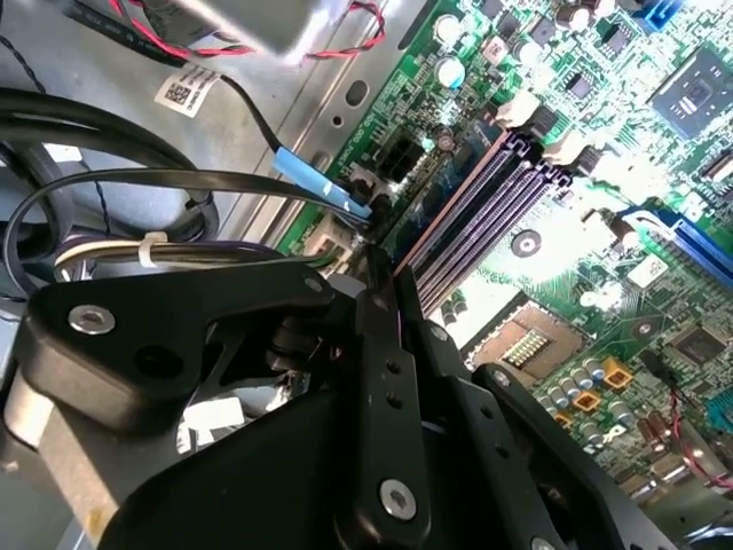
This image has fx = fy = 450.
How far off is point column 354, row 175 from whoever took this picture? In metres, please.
0.16
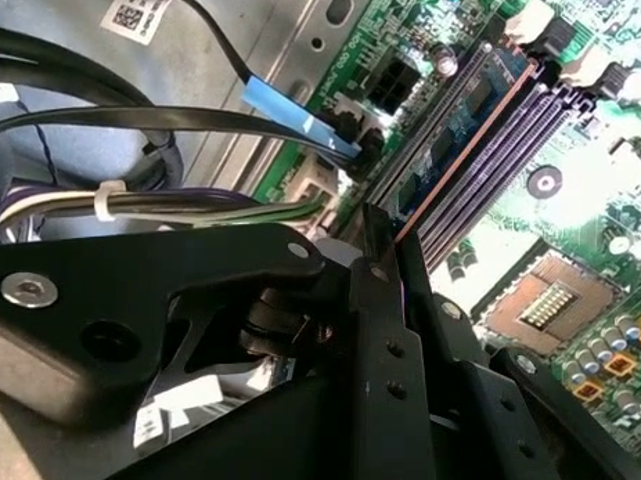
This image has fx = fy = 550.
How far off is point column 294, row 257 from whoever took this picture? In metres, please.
0.11
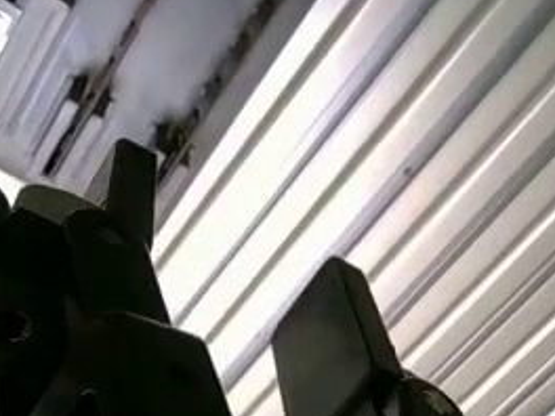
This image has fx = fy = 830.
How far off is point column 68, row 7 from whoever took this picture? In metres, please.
0.29
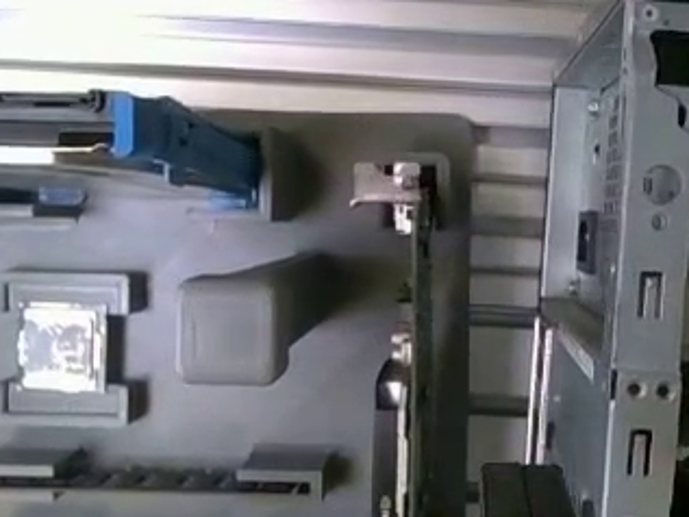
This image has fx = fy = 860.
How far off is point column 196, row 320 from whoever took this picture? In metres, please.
0.24
